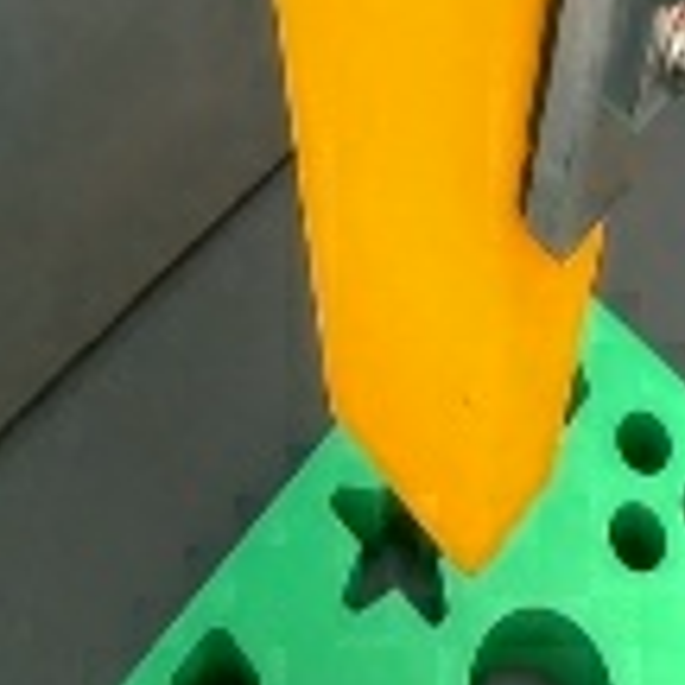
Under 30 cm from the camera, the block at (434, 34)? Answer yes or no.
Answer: Yes.
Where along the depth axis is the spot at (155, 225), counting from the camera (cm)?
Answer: ~48.5 cm.
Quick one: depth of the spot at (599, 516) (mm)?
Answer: ~388 mm.
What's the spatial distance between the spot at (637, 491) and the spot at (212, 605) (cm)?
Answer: ~16.7 cm.
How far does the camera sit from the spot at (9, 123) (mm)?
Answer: ~443 mm.
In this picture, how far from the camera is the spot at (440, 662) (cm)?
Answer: ~36.6 cm.
